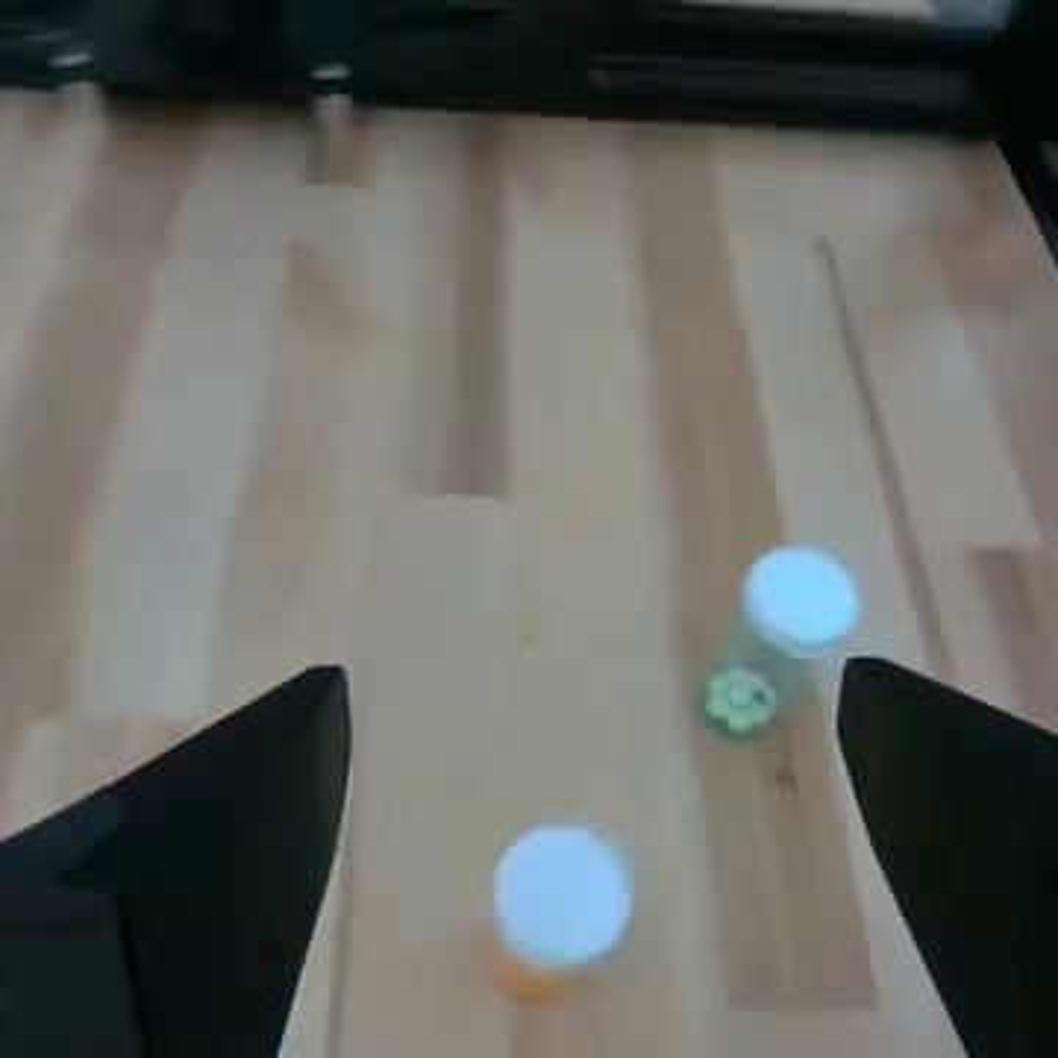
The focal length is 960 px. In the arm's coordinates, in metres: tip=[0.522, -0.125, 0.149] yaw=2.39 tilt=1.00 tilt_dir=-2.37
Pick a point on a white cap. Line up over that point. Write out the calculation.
White cap: pixel (797, 586)
Where the gripper would land: (521, 923)
Gap right in the picture: about 0.066 m
Gap up in the picture: about 0.078 m
Picture right, in the arm's axes = (cos(yaw), sin(yaw)) = (cos(2.39), sin(2.39)) = (-0.731, 0.683)
Picture up, in the arm's axes = (-sin(yaw), cos(yaw)) = (-0.683, -0.731)
Move = gap right * picture right + gap up * picture up = 0.066 * (-0.731, 0.683) + 0.078 * (-0.683, -0.731) = (-0.102, -0.012) m
Target = tip + move = (0.522, -0.125) + (-0.102, -0.012) = (0.420, -0.137) m
Length of the move = sqrt((-0.102)^2 + (-0.012)^2) = 0.103 m
Already lined up (within 0.02 m)? 0.103 >= 0.02, so no
